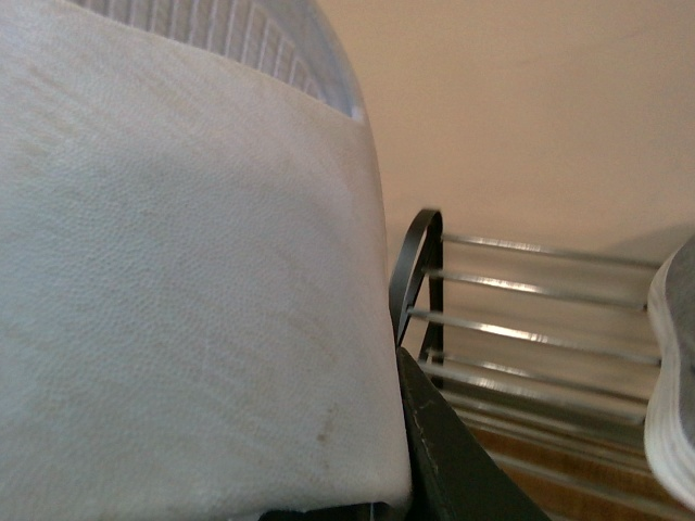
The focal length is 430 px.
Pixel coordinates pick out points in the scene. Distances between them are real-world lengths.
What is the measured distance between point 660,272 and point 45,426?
19.40 inches

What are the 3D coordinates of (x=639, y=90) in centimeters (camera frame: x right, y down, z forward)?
(24.4, -14.7, 35.8)

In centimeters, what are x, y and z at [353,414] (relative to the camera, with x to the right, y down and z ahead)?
(0.1, 2.4, 6.9)

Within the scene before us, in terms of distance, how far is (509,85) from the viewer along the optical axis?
1.288 feet

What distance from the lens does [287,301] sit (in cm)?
6.4

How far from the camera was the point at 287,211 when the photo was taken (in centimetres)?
6.7

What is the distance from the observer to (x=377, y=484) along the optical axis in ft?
0.20

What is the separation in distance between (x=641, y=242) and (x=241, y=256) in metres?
0.50

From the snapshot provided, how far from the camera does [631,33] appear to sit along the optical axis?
0.33 meters

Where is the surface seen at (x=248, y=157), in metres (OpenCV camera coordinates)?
(-0.015, -0.017, 0.066)

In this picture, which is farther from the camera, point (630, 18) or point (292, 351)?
point (630, 18)

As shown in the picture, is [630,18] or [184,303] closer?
[184,303]

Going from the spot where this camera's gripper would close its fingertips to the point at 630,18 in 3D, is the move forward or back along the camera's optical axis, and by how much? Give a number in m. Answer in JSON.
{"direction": "forward", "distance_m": 0.229}

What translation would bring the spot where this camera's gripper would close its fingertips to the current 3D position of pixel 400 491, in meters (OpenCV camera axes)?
(0.000, 0.012, -0.035)

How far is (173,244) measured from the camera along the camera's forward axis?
60 millimetres

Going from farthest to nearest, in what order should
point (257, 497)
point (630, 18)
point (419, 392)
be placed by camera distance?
point (630, 18) → point (419, 392) → point (257, 497)

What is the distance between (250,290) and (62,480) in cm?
3.3

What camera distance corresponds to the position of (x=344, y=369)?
0.07 metres

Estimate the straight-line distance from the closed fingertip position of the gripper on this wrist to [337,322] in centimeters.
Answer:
3.5

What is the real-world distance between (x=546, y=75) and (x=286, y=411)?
410 millimetres

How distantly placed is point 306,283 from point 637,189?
45.8 cm

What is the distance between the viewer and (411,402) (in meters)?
0.07

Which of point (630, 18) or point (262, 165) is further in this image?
point (630, 18)

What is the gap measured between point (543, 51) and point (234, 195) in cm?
39.2

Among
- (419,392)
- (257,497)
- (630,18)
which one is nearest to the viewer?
(257,497)

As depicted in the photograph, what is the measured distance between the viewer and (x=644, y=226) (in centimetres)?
43.6
